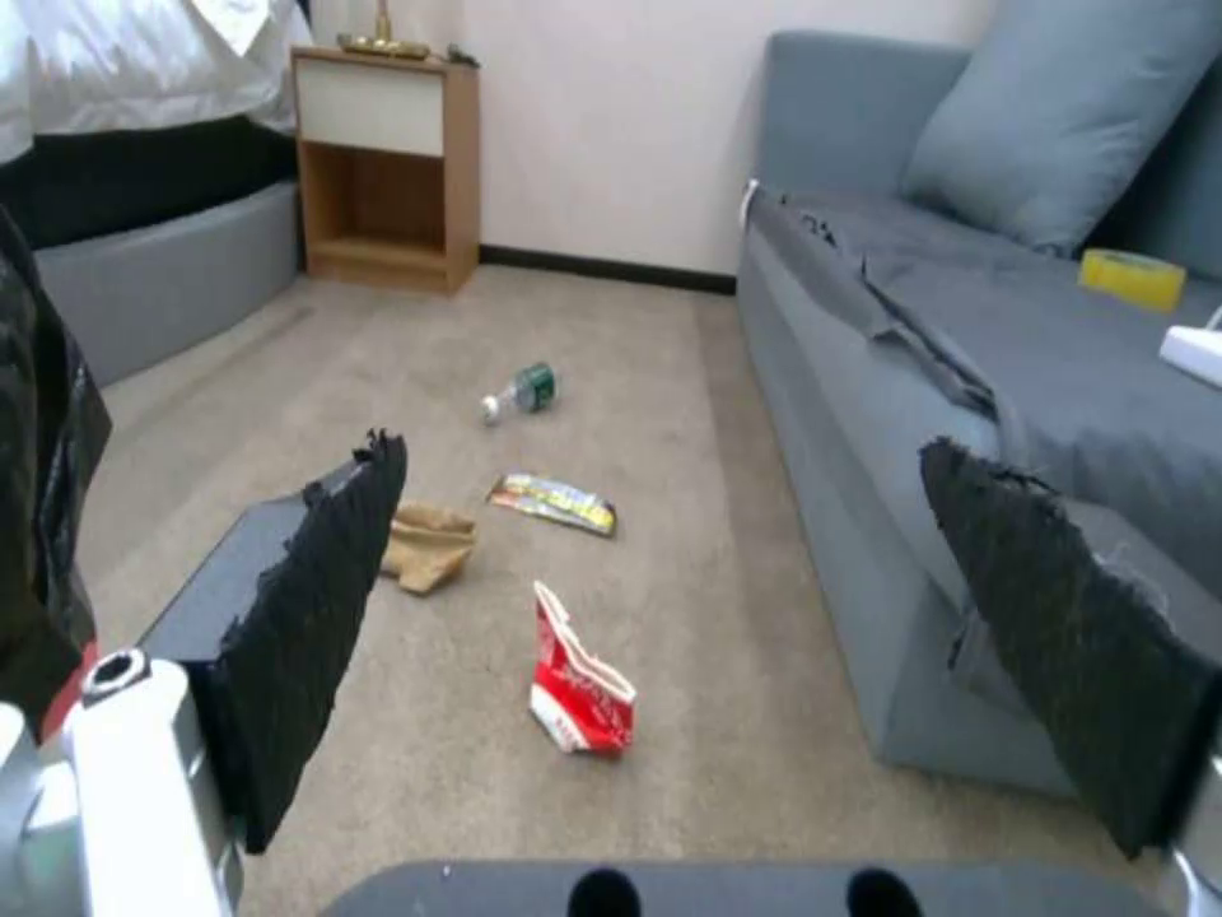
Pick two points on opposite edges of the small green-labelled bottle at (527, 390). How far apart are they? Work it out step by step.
True size ≈ 15.0 cm
Edges: (480, 407), (553, 382)
Size in the image = √((553 - 480)² + (407 - 382)²) = 77 px
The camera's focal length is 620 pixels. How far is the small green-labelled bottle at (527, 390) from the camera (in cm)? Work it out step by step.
Depth = focal length × true size / size in the image = 620 × 15.0 / 77 = 120.8 cm
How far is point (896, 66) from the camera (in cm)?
162.9
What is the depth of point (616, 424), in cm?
121.4
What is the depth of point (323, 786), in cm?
57.7
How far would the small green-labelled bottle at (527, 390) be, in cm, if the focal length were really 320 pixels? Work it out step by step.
Depth = focal length × true size / size in the image = 320 × 15.0 / 77 = 62.3 cm
